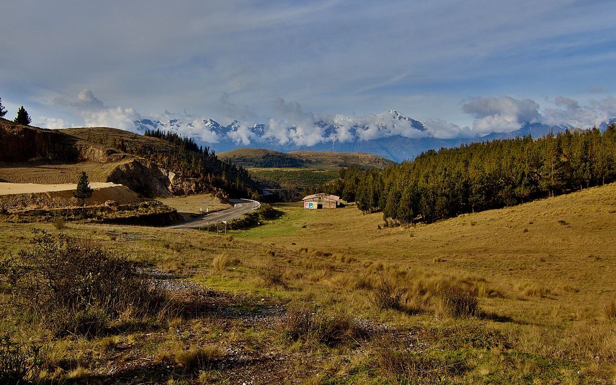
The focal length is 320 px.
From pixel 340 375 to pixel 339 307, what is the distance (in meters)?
4.08

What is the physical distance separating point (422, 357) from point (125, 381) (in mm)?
4910

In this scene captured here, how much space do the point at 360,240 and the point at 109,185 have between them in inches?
1777

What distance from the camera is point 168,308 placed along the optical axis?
764 cm

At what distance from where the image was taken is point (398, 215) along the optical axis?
5850cm

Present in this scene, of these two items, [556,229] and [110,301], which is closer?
[110,301]

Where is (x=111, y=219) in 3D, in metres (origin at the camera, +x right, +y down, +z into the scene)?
(-26.08, 3.62, 42.56)

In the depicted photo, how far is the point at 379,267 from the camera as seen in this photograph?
2200cm

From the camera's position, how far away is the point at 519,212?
48125mm

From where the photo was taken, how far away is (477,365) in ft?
18.4

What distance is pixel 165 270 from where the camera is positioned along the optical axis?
13.1m

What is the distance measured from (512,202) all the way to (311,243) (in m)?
37.7

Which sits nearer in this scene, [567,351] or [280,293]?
[567,351]

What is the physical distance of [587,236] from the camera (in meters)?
32.8

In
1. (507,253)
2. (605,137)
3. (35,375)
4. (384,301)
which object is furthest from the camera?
(605,137)

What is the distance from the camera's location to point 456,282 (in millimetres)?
16031

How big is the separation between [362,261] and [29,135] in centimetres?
8278

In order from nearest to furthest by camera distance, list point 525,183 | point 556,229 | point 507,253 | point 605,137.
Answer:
point 507,253 < point 556,229 < point 525,183 < point 605,137

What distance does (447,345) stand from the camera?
648cm

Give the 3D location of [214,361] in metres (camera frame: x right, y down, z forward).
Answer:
(-1.61, 2.90, 5.53)

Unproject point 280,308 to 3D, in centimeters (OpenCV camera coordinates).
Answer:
(-77, 322, 893)

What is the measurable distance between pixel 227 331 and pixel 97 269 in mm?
3452

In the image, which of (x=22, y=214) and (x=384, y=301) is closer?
(x=384, y=301)
